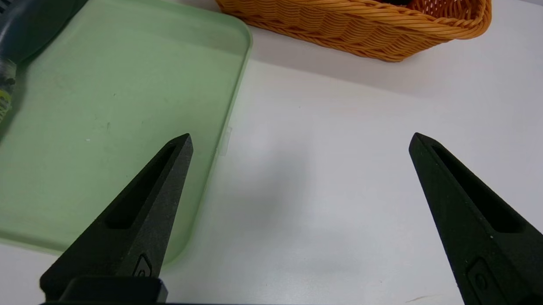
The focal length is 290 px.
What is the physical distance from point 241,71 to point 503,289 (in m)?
0.280

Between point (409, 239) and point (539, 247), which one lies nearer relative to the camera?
point (539, 247)

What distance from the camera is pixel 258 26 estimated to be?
0.326m

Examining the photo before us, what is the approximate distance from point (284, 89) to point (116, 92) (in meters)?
0.167

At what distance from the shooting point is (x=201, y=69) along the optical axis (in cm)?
29.9

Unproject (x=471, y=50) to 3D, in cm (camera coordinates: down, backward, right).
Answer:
(-12.9, -35.4, 25.3)

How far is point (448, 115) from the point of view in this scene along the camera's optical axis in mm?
313

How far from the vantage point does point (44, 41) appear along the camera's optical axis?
279 mm

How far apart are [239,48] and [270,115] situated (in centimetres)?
8.7

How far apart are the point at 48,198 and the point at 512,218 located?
300mm

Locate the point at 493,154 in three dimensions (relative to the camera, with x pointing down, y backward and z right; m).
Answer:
(0.002, -0.301, 0.239)

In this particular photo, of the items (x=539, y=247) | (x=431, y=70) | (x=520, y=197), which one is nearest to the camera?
(x=539, y=247)

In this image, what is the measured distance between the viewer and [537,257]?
0.063 m

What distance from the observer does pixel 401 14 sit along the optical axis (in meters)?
0.242

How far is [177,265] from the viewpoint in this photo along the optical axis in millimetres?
231

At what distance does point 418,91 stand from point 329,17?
13.6cm

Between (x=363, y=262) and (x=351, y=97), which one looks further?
(x=351, y=97)

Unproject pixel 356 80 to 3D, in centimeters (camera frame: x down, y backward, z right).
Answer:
(-8.0, -31.7, 9.5)

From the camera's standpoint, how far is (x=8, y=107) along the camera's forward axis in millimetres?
244

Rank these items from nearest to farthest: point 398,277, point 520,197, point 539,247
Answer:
point 539,247 → point 398,277 → point 520,197

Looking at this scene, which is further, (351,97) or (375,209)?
(351,97)

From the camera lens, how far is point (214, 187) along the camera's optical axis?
0.257m

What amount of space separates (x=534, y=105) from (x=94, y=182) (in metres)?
0.482
